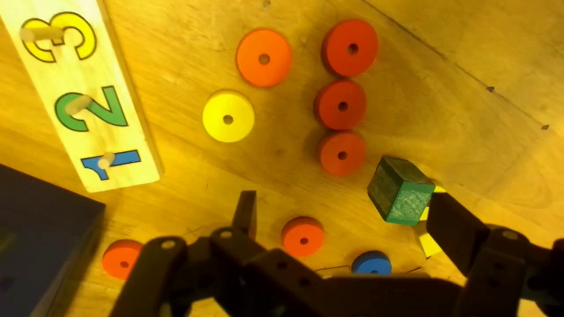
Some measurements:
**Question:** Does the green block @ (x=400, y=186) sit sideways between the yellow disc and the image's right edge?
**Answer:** Yes

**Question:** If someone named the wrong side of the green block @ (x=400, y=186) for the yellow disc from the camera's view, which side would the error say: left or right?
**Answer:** Right

